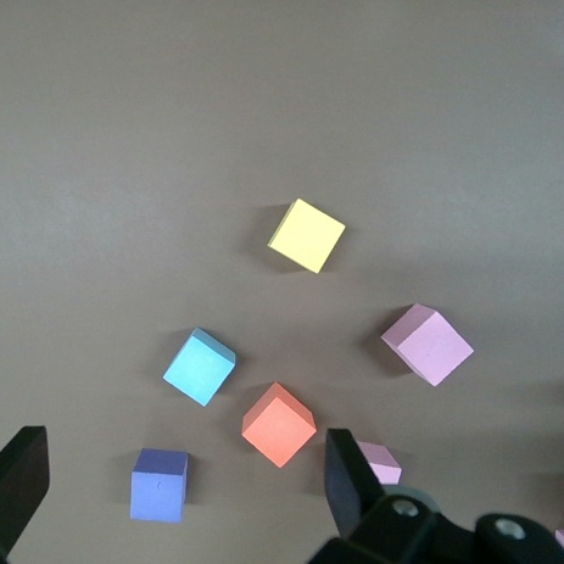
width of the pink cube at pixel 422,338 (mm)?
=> Somewhere near 79 mm.
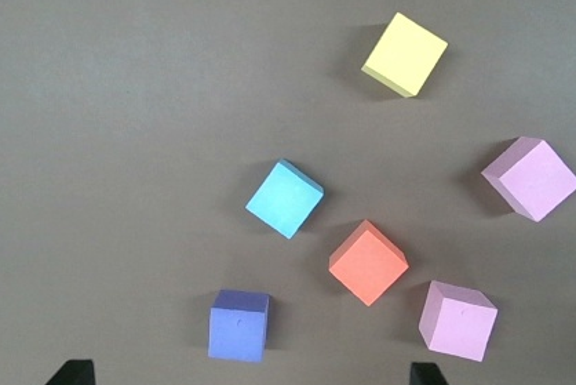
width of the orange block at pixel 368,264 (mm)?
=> Somewhere near 66 mm.
